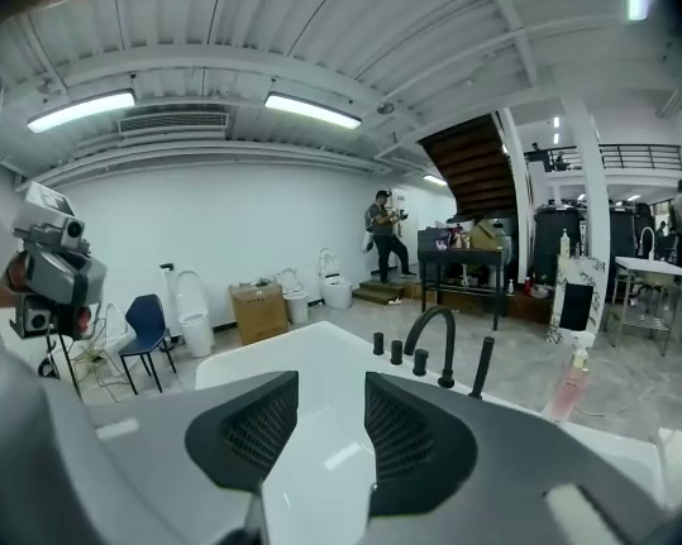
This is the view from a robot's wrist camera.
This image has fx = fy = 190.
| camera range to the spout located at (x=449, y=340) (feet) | 1.6 |
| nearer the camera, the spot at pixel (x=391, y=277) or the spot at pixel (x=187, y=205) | spot at pixel (x=187, y=205) |
